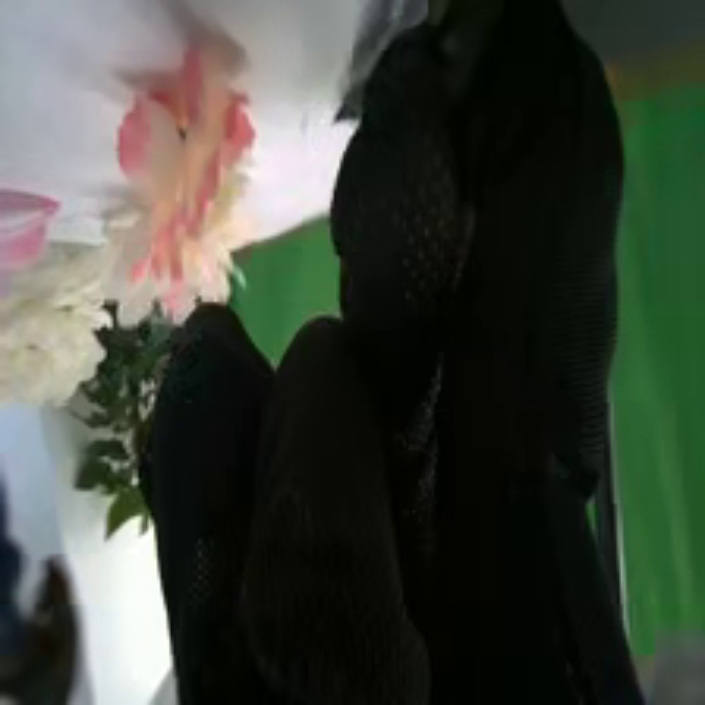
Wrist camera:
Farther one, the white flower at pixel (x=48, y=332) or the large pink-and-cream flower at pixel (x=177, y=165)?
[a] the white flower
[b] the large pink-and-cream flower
[a]
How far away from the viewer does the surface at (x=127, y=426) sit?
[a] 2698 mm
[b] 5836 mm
[a]
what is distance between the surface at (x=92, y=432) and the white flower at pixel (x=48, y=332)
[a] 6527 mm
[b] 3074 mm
[b]
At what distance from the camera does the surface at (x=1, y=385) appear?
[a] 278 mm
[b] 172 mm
[b]
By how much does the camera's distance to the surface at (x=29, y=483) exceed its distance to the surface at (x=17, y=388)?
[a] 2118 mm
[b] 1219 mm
[a]
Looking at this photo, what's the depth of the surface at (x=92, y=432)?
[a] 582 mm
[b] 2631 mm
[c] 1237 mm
[b]
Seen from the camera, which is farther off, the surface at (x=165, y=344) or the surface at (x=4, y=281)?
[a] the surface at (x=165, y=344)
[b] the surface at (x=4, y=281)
[a]
